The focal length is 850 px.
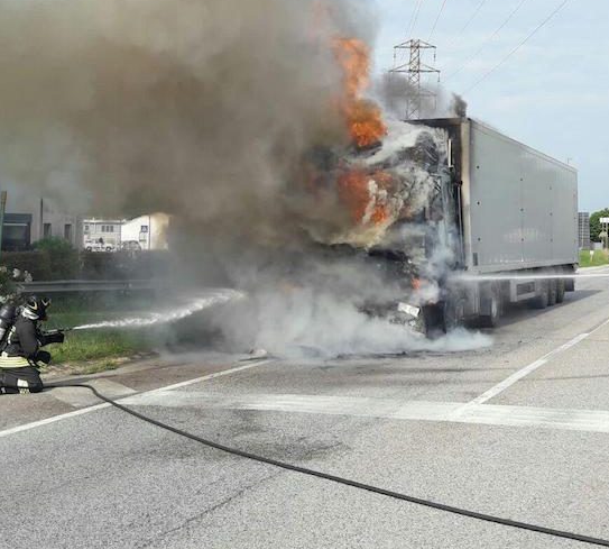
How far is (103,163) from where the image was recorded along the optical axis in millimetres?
11361

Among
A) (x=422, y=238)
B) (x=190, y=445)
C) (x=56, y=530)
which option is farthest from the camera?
(x=422, y=238)

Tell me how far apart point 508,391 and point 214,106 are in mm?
5392

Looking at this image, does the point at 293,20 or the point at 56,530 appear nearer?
the point at 56,530

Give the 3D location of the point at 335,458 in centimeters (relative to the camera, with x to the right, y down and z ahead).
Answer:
(23, 132, 615)

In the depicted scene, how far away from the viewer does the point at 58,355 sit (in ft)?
36.8

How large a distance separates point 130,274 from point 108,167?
9.68m

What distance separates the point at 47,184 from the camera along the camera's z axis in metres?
11.7

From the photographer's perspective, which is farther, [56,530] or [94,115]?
[94,115]

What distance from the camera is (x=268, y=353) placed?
12.1m

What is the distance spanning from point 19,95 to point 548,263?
14.6 meters

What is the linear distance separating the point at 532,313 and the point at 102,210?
11.6 m

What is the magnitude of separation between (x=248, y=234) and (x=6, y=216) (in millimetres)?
11790

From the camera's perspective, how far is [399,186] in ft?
39.8

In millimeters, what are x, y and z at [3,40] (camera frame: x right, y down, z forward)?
(-3411, -2647, 9512)

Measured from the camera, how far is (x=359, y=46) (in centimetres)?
1212

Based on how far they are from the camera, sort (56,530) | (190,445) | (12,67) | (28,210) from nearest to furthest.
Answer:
(56,530), (190,445), (12,67), (28,210)

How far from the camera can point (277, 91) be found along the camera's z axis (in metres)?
11.4

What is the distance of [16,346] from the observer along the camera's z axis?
9.14 m

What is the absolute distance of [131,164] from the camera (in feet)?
37.4

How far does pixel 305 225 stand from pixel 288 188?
0.62m

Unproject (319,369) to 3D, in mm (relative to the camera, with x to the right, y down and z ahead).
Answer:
(182, 1188, 10629)

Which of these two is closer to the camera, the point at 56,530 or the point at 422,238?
the point at 56,530
